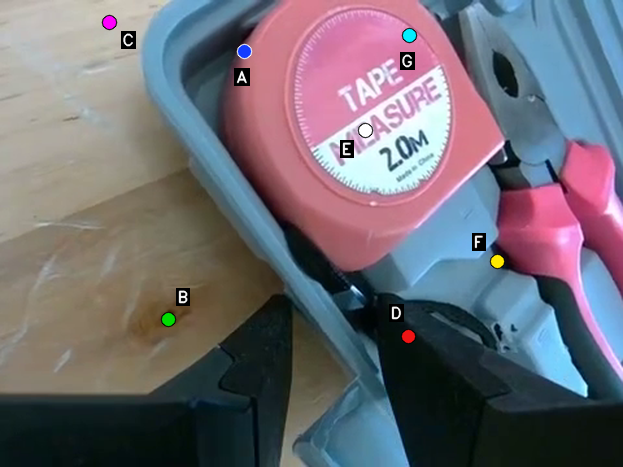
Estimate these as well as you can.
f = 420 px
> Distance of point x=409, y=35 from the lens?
Looks like 9.2cm.
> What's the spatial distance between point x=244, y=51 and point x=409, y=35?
About 3.6cm, straight-line.
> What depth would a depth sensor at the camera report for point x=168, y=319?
Its depth is about 10.1cm.
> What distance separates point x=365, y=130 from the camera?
Around 8.7cm.
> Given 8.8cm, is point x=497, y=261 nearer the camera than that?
no
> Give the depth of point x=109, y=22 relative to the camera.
It's about 9.4cm away.
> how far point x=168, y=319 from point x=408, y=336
I'd say 5.7cm.
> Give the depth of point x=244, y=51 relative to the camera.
Approximately 8.1cm.
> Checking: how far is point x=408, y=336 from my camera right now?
About 8.2cm from the camera.
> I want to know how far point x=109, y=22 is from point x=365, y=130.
roughly 6.4cm
